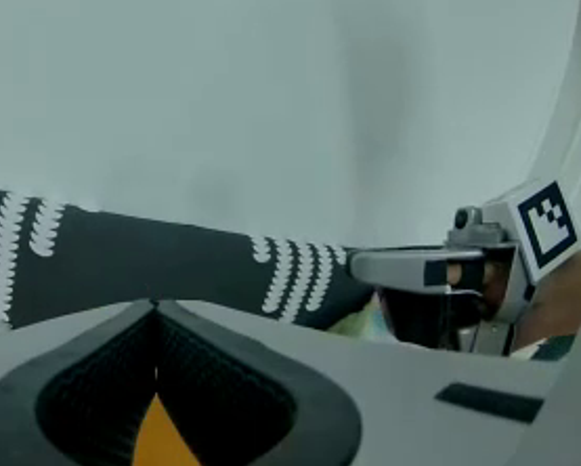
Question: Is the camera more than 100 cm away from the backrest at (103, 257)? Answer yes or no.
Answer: No

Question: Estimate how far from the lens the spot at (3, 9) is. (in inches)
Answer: About 10.0 in.

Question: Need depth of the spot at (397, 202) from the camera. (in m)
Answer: Somewhere near 0.981 m.

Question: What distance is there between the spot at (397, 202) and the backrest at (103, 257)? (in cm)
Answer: Looks like 80.1 cm.

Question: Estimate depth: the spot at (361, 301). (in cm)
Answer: It's about 101.7 cm away.

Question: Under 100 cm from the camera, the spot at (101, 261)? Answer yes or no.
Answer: Yes

